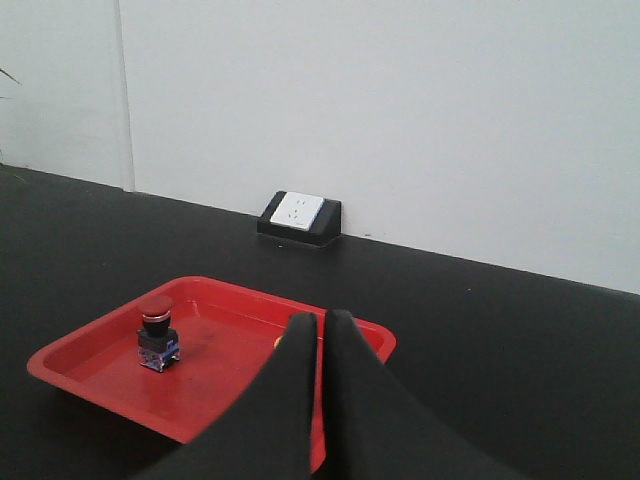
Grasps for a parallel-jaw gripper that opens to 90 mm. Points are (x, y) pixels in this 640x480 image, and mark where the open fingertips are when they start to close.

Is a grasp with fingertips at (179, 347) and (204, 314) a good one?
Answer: No

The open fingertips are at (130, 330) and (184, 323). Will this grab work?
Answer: Yes

